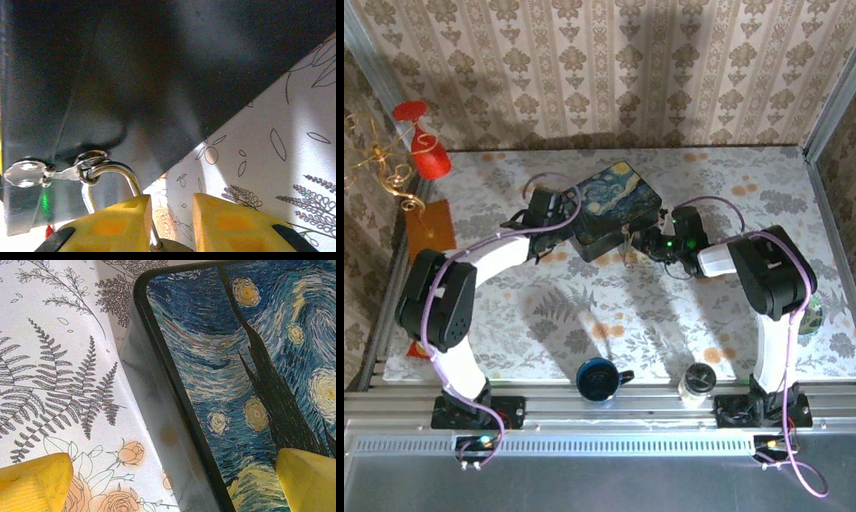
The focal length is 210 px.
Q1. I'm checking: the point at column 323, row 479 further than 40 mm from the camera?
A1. Yes

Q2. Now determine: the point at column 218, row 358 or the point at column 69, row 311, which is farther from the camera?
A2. Farther: the point at column 69, row 311

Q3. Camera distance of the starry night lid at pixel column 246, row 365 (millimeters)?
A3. 99 mm or so.

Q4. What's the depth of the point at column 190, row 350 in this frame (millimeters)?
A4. About 90 mm.

